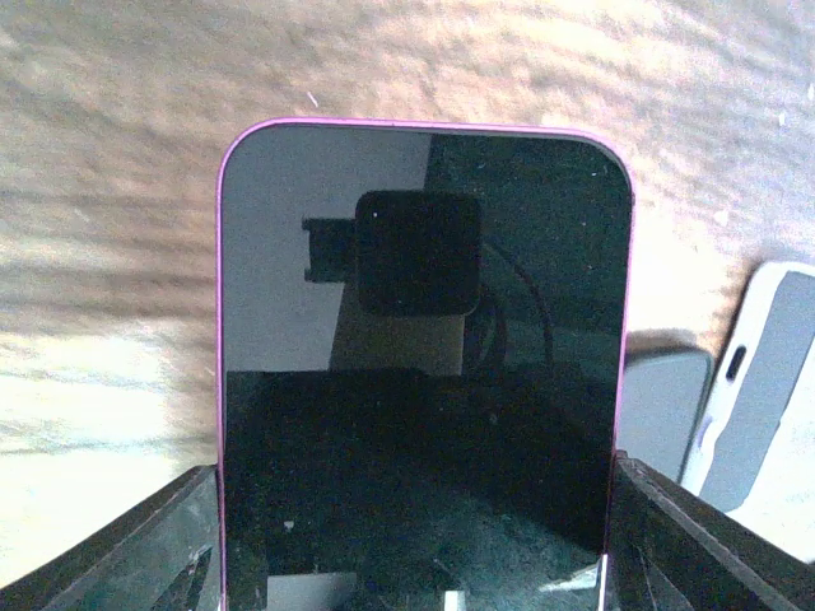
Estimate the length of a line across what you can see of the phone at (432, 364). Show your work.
Actual size ≈ 6.7 cm
Opposite edges: (219, 364), (619, 364)
Apparent size = 619 − 219 = 400 px
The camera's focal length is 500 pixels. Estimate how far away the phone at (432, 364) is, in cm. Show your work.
Distance = focal length × actual size ÷ apparent size = 500 × 6.7 ÷ 400 = 8.4 cm
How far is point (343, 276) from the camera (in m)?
0.079
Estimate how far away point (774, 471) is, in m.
0.341
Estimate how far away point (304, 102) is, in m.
0.128
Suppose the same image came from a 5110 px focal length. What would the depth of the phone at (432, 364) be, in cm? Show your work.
Distance = focal length × actual size ÷ apparent size = 5110 × 6.7 ÷ 400 = 85.6 cm
